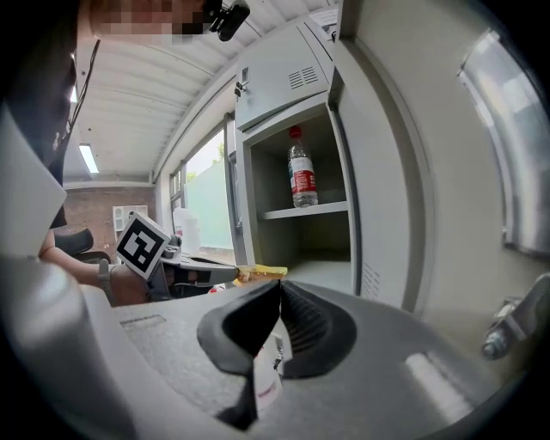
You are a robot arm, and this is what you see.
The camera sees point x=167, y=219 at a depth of 2688mm.
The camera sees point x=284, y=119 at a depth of 266mm.
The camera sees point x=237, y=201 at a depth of 1410mm.
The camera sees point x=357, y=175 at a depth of 194mm.
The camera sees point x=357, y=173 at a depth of 192mm.
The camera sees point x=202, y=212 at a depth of 2015mm.
